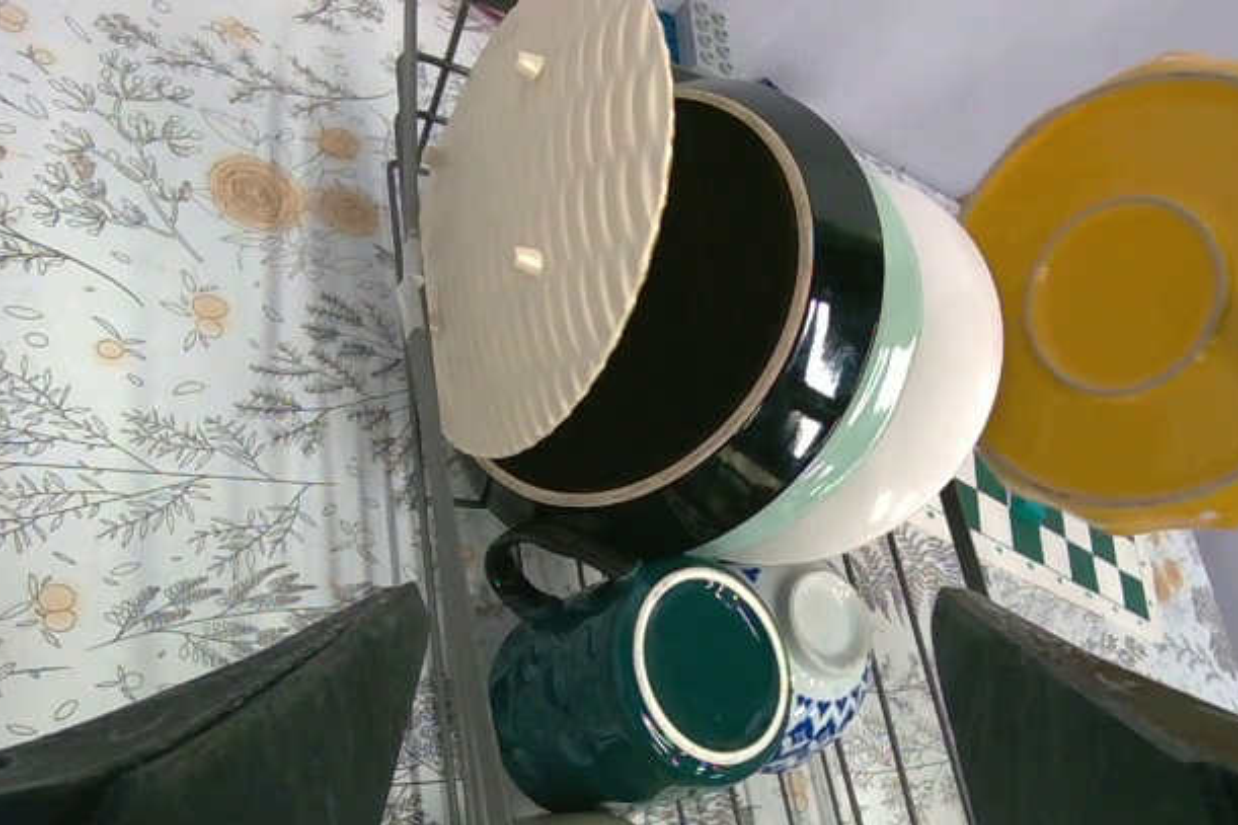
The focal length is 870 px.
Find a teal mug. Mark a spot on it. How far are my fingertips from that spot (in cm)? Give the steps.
Where the fingertips would meet: pixel (672, 606), depth ≈ 14.9 cm
Teal mug: pixel (641, 663), depth ≈ 28.3 cm
Forward = object depth − fingertip depth = 28.3 − 14.9 = 13.4 cm
Right of the fingertips ≈ -1.2 cm
Down from the fingertips ≈ 3.6 cm
Distance = √(forward² + right² + down²) = √(13.4² + (-1.2)² + 3.6²) = 13.9 cm
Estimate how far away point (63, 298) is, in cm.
32.3
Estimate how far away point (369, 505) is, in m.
0.365
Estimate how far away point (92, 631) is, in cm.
29.1
